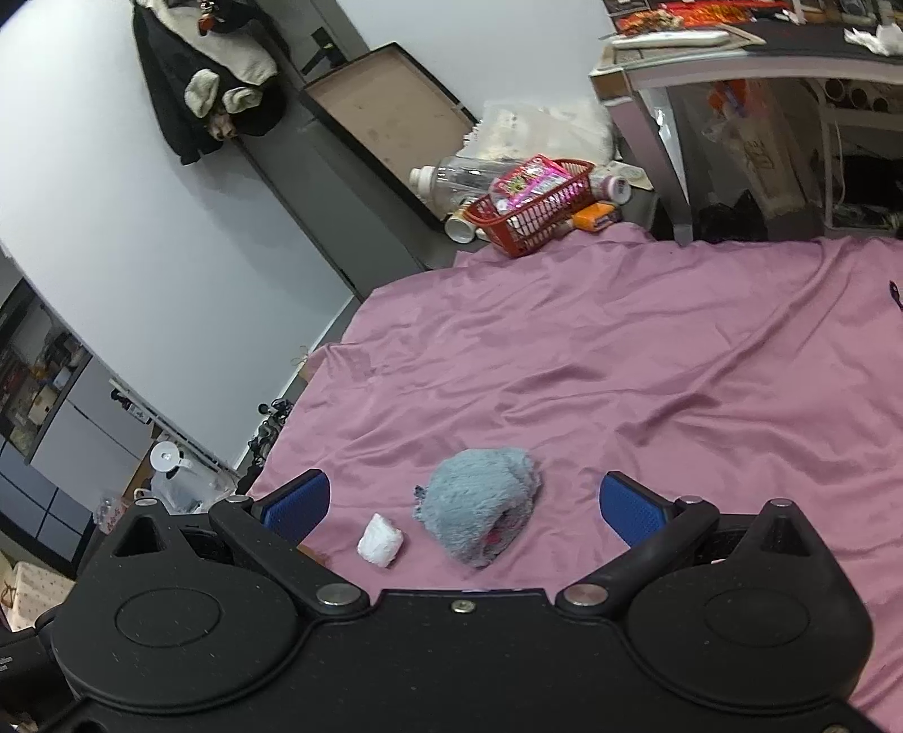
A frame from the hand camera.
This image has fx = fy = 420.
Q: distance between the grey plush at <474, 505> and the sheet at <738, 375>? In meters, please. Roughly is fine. They're about 0.24 m apart.
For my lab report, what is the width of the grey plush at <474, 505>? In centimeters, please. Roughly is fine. Roughly 10 cm.
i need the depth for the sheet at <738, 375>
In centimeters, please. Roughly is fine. I'd say 30 cm.
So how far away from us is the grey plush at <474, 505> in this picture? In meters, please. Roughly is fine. Estimated at 0.29 m.
